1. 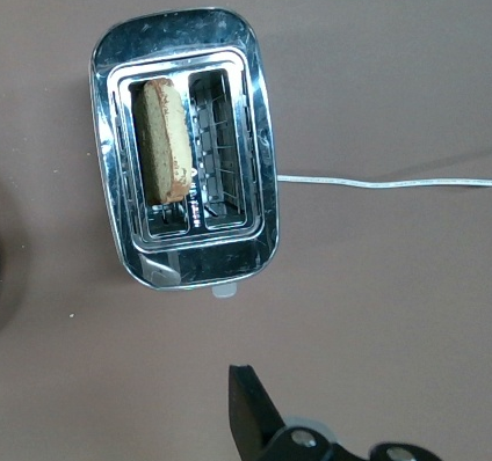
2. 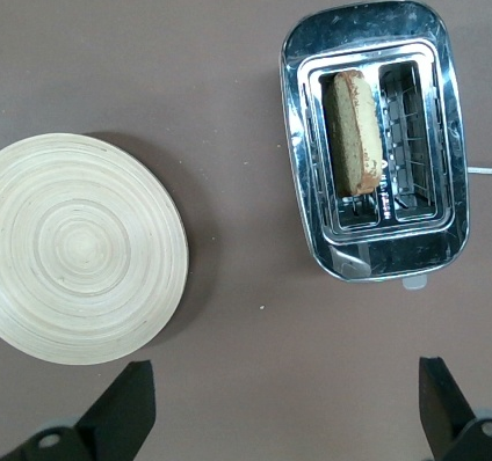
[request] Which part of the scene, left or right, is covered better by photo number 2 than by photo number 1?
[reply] left
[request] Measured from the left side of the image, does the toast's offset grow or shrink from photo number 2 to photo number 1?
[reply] shrink
